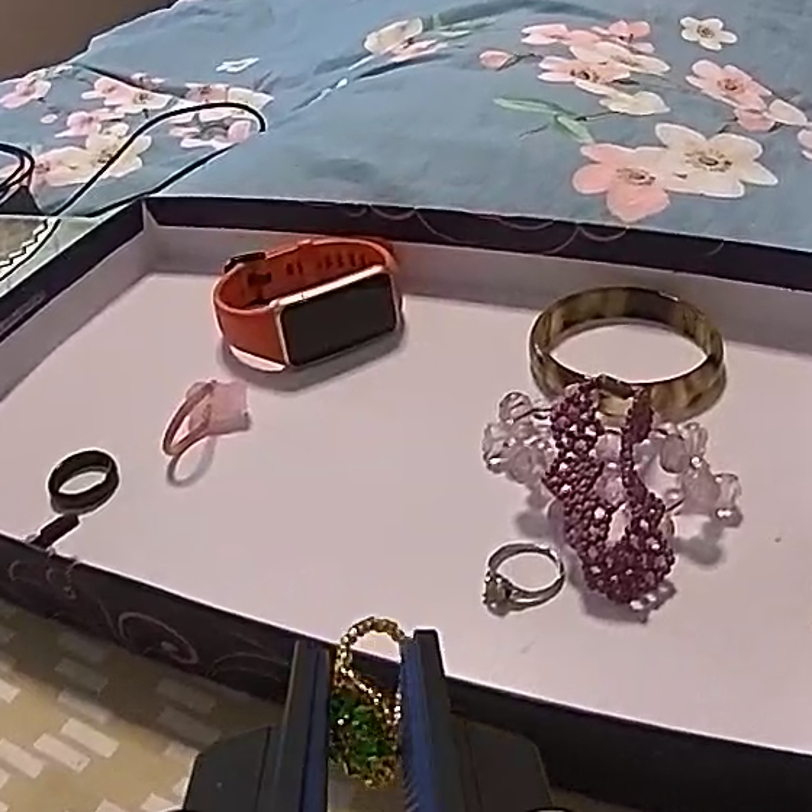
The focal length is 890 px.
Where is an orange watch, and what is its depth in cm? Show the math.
Location: (292, 305)
Endpoints: (219, 324), (396, 277)
Size in pixels = sqrt((396 - 219)^2 + (324 - 277)^2) = 183 px
Actual size ≈ 6.1 cm
Depth = focal length * actual size / size in pixels = 890 * 6.1 / 183 = 29.7 cm
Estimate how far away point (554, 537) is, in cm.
22.2
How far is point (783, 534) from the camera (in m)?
0.209
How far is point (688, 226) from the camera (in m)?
0.472
